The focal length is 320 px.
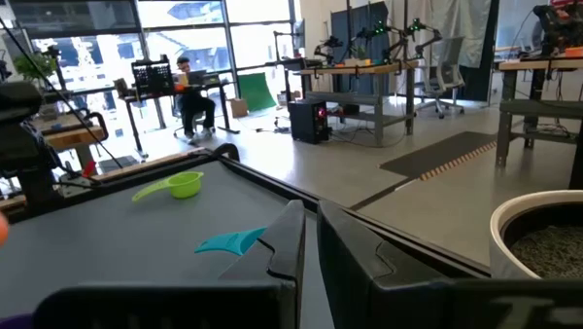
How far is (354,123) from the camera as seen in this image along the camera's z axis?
4.41 m

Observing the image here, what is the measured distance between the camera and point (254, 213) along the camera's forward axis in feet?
1.71

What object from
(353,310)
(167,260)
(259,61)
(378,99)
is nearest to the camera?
(353,310)

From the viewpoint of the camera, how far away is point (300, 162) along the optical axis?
319.7 centimetres

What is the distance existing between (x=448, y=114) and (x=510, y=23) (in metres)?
1.26

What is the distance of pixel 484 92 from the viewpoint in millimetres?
4432

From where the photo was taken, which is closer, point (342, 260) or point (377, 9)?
point (342, 260)

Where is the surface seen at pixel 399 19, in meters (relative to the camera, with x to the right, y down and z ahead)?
(1.426, -1.901, 4.173)

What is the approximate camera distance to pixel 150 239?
0.47 metres

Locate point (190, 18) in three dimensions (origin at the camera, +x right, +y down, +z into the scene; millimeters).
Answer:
(-1546, -2231, 4802)

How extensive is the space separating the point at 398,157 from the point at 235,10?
12.054ft

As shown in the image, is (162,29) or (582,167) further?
(162,29)

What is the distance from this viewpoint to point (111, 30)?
4.41m

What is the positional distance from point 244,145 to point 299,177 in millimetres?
1368

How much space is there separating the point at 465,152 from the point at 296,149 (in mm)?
1699

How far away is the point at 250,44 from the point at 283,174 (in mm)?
3187

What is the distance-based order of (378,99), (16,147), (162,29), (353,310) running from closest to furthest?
(353,310)
(16,147)
(378,99)
(162,29)

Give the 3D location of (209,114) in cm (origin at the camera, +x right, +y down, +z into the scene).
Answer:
(-124.1, -75.5, 474.6)

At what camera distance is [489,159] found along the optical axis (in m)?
2.75

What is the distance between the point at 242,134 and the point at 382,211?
2.81 metres

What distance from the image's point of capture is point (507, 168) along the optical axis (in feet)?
8.28

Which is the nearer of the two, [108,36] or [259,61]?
[108,36]

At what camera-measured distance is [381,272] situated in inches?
2.40
